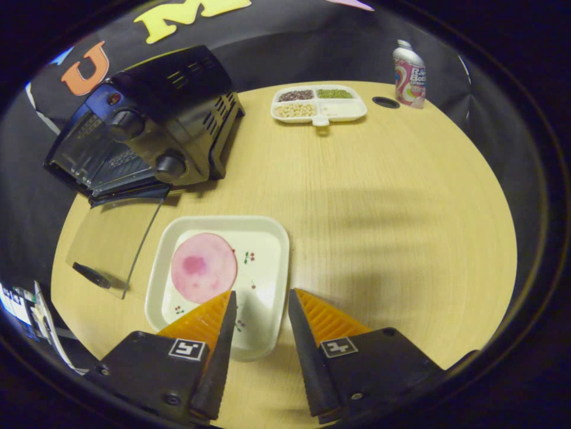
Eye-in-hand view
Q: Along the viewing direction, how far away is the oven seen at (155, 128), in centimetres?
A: 12.0 centimetres from the camera.
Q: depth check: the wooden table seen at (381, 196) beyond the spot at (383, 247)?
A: Yes
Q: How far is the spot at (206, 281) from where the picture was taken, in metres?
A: 0.159 metres, roughly.
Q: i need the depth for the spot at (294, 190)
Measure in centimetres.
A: Roughly 19.7 centimetres.
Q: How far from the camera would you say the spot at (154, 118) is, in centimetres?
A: 11.1 centimetres, roughly.
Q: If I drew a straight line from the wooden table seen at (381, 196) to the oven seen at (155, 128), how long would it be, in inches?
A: Somewhere around 8.8 inches.
